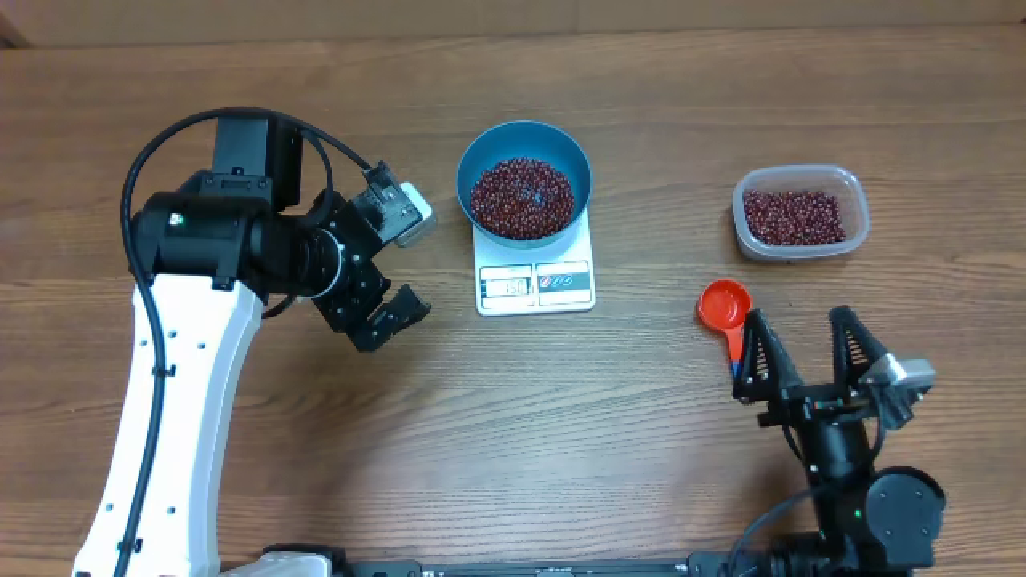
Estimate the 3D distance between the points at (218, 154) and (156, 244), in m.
0.098
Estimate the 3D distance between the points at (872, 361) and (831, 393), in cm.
7.4
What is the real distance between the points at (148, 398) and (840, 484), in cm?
52.8
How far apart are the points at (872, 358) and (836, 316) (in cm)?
5.4
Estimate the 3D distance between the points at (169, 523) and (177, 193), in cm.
20.1
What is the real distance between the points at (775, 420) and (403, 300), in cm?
33.8
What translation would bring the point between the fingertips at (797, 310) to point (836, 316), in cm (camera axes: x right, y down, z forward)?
4.4, 0.7, 1.8
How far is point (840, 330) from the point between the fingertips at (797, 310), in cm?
5.3
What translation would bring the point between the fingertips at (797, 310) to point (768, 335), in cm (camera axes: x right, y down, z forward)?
-4.1, 2.1, -4.1
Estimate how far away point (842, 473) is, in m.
0.611
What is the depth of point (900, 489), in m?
0.538
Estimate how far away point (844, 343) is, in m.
0.696
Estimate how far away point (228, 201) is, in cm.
45.3
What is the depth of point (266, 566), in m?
0.593
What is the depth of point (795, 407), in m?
0.613
